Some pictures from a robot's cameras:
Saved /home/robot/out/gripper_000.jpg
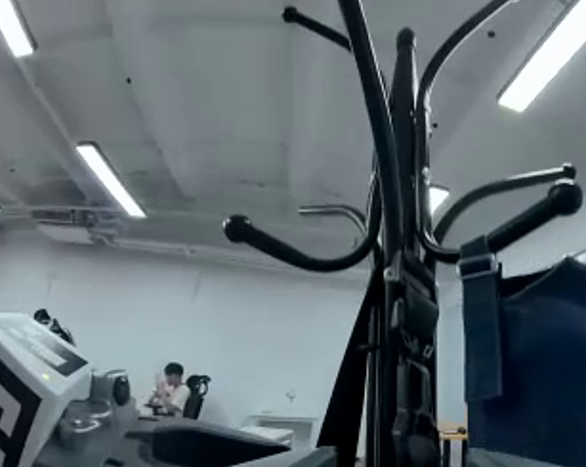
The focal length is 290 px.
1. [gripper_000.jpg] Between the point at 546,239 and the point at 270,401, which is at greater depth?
the point at 270,401
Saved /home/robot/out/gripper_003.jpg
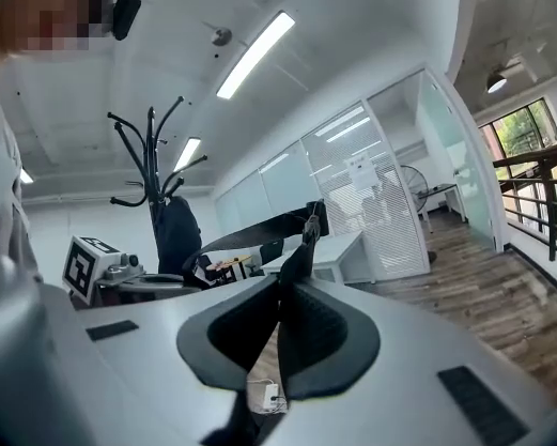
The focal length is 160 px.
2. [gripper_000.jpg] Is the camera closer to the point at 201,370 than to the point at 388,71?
no
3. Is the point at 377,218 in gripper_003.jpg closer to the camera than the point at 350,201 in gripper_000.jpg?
yes
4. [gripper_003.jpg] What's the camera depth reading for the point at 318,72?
191 cm
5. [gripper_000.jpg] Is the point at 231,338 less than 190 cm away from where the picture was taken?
no
